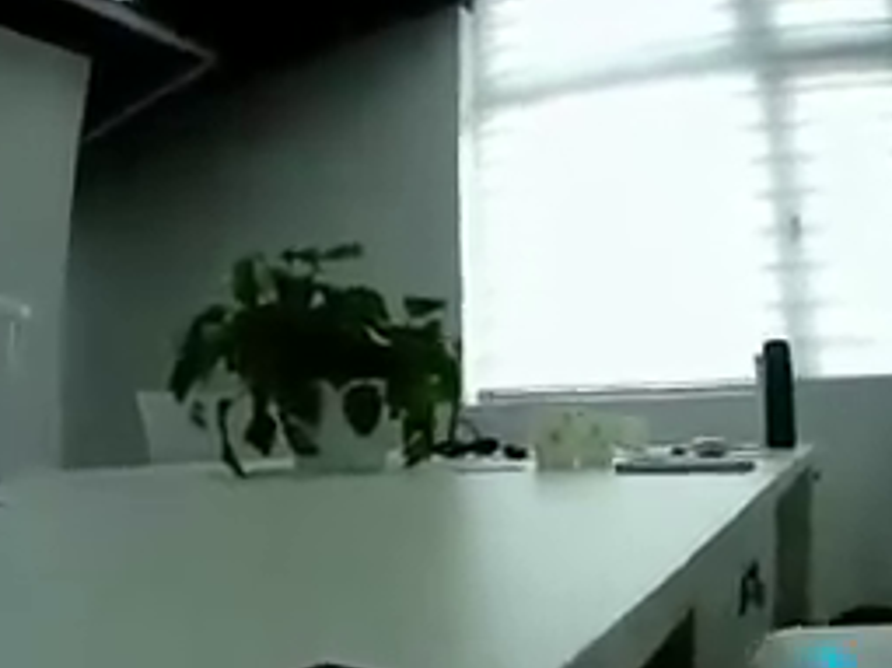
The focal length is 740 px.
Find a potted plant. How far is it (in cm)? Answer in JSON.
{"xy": [337, 372], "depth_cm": 97.4}
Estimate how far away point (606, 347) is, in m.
2.481
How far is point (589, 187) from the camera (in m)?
2.511
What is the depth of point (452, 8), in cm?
273.6
